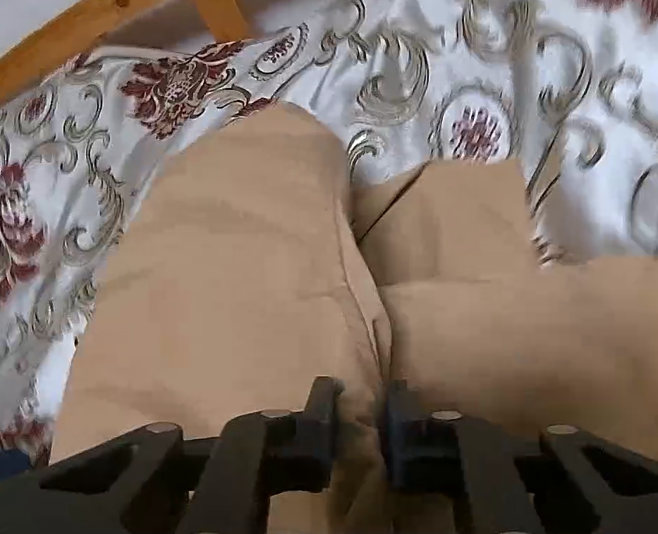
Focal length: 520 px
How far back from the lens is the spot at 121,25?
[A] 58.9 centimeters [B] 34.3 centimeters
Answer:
A
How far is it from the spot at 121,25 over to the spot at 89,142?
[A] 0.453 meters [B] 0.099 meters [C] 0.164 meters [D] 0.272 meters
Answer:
C
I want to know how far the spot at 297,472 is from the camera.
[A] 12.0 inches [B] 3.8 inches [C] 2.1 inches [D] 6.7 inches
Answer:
B
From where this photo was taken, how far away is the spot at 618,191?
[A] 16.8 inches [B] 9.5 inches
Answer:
B
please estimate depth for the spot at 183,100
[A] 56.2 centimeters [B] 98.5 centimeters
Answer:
A
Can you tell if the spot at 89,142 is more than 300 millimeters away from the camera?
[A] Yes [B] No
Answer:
A
